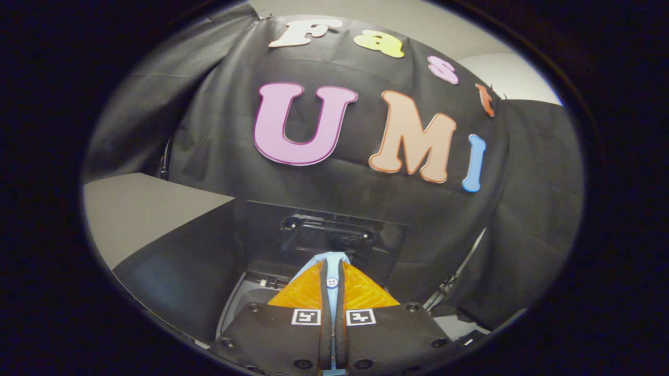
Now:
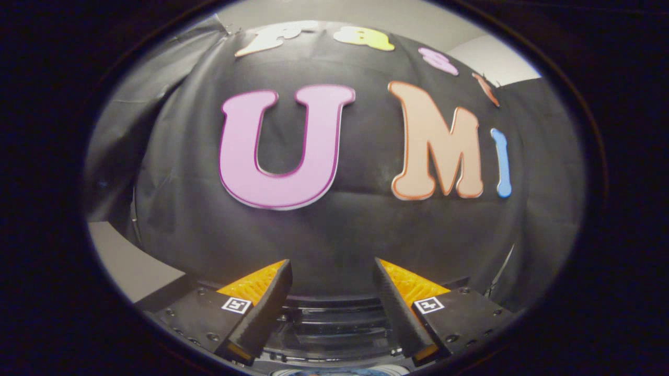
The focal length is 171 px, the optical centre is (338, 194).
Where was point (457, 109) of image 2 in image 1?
[437, 115]
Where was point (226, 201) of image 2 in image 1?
[255, 157]
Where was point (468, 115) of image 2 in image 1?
[447, 120]
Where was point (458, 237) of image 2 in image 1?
[416, 207]
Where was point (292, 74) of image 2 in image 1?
[315, 73]
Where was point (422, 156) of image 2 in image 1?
[395, 144]
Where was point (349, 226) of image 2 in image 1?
[338, 182]
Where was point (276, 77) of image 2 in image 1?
[302, 74]
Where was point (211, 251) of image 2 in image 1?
[233, 195]
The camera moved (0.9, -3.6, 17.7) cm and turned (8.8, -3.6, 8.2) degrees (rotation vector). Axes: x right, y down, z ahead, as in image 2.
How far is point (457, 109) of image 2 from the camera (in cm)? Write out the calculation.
Same point in image 1: (437, 115)
Lens distortion: too large to triangulate
Depth by eye: about 32.7 cm
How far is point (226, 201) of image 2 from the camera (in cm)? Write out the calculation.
Same point in image 1: (255, 157)
Lens distortion: too large to triangulate
Depth by eye: about 31.0 cm
